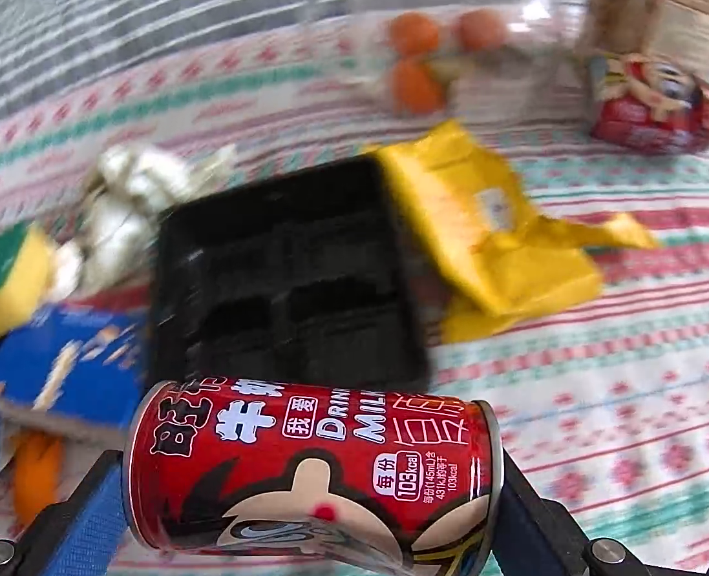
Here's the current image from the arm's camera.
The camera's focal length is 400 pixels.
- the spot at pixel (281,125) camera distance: 25 cm
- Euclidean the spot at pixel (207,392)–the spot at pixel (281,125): 20 cm
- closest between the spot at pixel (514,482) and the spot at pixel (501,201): The spot at pixel (514,482)
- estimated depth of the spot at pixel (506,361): 18 cm
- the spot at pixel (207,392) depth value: 10 cm
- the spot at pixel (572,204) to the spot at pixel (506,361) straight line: 10 cm
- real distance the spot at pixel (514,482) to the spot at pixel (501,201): 14 cm
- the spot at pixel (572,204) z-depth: 21 cm
